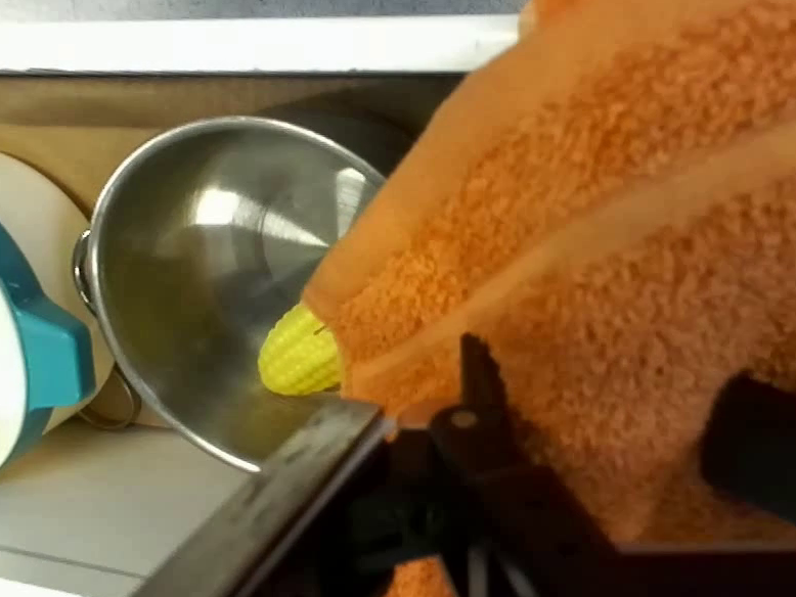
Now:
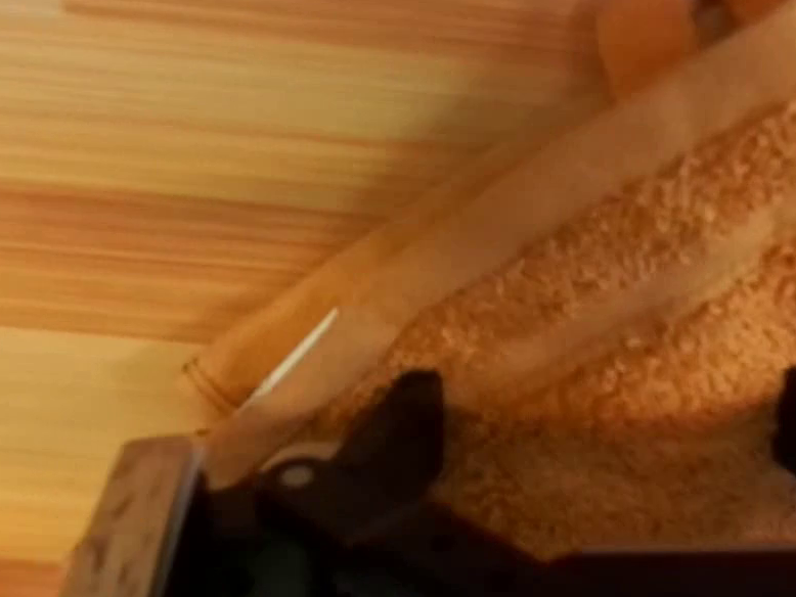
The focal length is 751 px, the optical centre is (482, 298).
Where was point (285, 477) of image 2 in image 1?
on the gripper
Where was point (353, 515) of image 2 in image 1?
on the gripper
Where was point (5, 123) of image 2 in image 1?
out of view
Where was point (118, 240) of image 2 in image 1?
out of view
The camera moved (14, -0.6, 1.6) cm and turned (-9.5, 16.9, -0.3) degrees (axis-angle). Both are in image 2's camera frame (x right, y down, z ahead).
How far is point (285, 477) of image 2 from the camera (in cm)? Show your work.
In image 1: it moves with the camera, so can't triangulate
Depth by eye ~ 10.9 cm
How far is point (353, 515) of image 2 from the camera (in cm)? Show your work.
In image 1: it moves with the camera, so can't triangulate
Depth by eye ~ 9.9 cm
